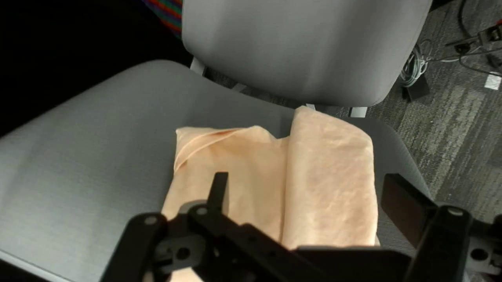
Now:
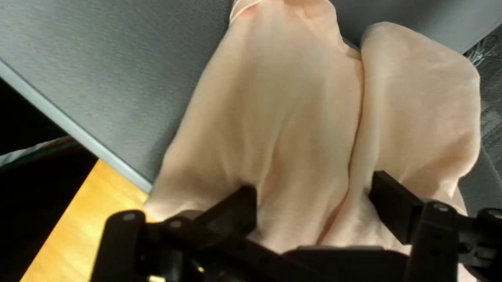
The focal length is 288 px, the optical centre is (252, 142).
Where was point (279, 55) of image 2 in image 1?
hidden
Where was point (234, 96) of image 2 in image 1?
hidden
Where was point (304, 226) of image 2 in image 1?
out of view
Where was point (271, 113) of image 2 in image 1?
hidden
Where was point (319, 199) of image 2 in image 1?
out of view
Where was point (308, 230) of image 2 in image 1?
out of view
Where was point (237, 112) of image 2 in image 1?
hidden
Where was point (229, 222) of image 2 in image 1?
on the gripper
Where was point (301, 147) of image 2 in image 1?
hidden
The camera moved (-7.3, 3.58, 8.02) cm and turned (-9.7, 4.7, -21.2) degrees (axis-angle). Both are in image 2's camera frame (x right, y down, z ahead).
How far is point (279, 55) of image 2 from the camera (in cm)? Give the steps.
Match in image 1: hidden, so can't triangulate
Estimated depth ≈ 15.3 cm
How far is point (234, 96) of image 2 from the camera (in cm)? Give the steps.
Match in image 1: hidden, so can't triangulate
Estimated depth ≈ 15.0 cm
